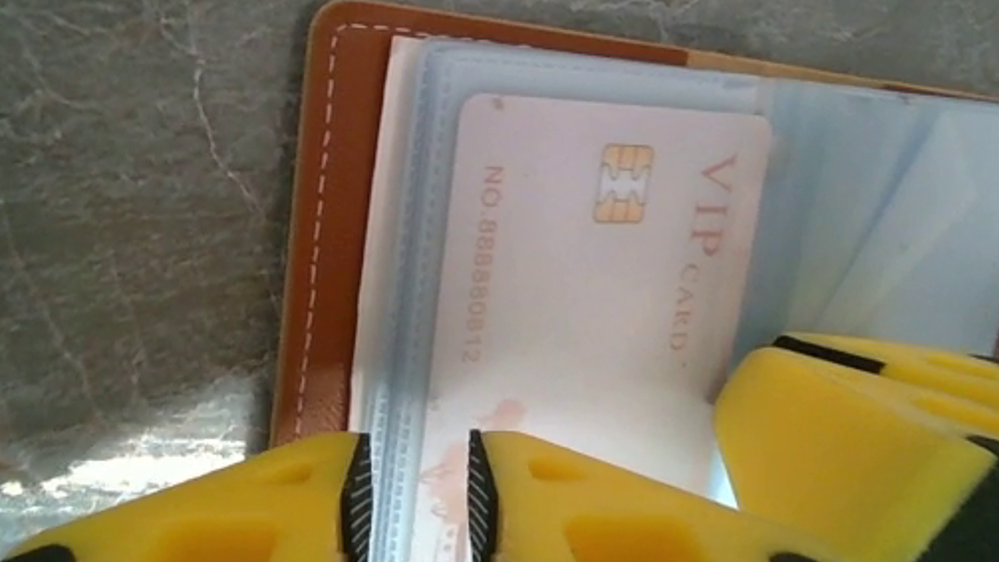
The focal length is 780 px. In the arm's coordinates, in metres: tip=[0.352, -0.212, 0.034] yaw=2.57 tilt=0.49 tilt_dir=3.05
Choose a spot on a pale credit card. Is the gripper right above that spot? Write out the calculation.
Pale credit card: at (578, 277)
Going straight down, the gripper lands at: (381, 420)
Offset right in the image ~ 0.031 m
Offset up in the image ~ 0.015 m
Image right, in the arm's axes = (cos(yaw), sin(yaw)) = (cos(2.57), sin(2.57)) = (-0.841, 0.541)
Image up, in the arm's axes = (-sin(yaw), cos(yaw)) = (-0.541, -0.841)
Move = offset right * image right + offset up * image up = 0.031 * (-0.841, 0.541) + 0.015 * (-0.541, -0.841) = (-0.034, 0.004) m
New position = tip + move = (0.352, -0.212) + (-0.034, 0.004) = (0.318, -0.208) m
Distance to move = sqrt((-0.034)**2 + 0.004**2) = 0.034 m
Lined up (within 0.02 m)? 0.034 >= 0.02, so no
